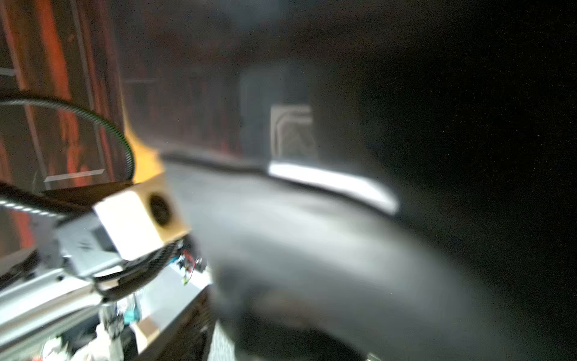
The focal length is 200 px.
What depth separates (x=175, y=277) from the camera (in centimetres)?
56.0

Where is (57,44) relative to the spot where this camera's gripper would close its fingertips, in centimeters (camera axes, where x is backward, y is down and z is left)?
(-37.9, -34.6, 54.6)

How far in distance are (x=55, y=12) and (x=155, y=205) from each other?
692 mm

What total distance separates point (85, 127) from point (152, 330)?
649 mm

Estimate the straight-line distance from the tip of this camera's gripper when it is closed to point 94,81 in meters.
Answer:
0.740

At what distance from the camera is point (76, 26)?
48.8 cm

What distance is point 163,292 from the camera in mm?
627

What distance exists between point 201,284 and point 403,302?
21.06 inches

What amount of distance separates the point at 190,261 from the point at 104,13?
0.623 m

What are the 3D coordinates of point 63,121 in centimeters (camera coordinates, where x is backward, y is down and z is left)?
(-51.8, -13.7, 57.9)

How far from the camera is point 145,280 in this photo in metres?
0.146

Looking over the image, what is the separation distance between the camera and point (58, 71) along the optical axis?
48.7 centimetres

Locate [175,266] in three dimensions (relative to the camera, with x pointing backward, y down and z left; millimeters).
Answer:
(-545, 220, 308)

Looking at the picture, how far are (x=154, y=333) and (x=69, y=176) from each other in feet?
1.772

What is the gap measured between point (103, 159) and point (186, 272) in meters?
0.417

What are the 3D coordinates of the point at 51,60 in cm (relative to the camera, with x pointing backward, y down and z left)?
(-47.4, -26.0, 55.9)

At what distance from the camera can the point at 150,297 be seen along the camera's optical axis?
2.270 ft

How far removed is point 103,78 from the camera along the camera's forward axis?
54.8 centimetres

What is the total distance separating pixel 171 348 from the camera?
0.066 m

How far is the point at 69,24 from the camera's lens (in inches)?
18.85
